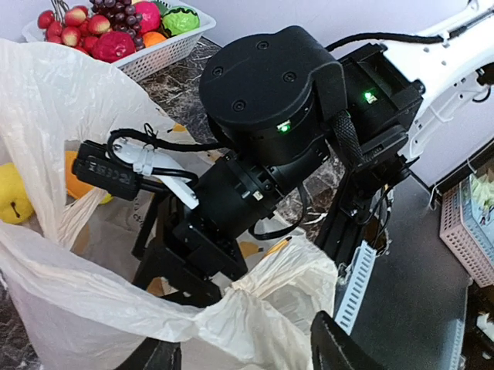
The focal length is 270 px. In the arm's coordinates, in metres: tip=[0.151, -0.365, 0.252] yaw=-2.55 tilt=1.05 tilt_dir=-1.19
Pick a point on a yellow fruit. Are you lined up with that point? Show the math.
Yellow fruit: pixel (16, 207)
Spot straight below the gripper: (177, 335)
Error right in the picture ≈ -0.232 m
Error up in the picture ≈ 0.112 m
Picture right, in the arm's axes = (cos(yaw), sin(yaw)) = (cos(-2.55), sin(-2.55)) = (-0.830, -0.558)
Picture up, in the arm's axes = (-sin(yaw), cos(yaw)) = (0.558, -0.830)
Move = error right * picture right + error up * picture up = -0.232 * (-0.830, -0.558) + 0.112 * (0.558, -0.830) = (0.255, 0.036) m
Target = tip + move = (0.151, -0.365) + (0.255, 0.036) = (0.406, -0.329) m
Distance to move = sqrt(0.255^2 + 0.036^2) = 0.258 m
Lined up (within 0.02 m)? 0.258 >= 0.02, so no
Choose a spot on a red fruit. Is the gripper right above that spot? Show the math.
Red fruit: pixel (113, 46)
Spot straight below the gripper: (177, 335)
Error right in the picture ≈ -0.170 m
Error up in the picture ≈ 0.367 m
Picture right, in the arm's axes = (cos(yaw), sin(yaw)) = (cos(-2.55), sin(-2.55)) = (-0.830, -0.558)
Picture up, in the arm's axes = (-sin(yaw), cos(yaw)) = (0.558, -0.830)
Move = error right * picture right + error up * picture up = -0.170 * (-0.830, -0.558) + 0.367 * (0.558, -0.830) = (0.346, -0.210) m
Target = tip + move = (0.151, -0.365) + (0.346, -0.210) = (0.497, -0.575) m
Distance to move = sqrt(0.346^2 + (-0.210)^2) = 0.405 m
Lined up (within 0.02 m)? 0.405 >= 0.02, so no
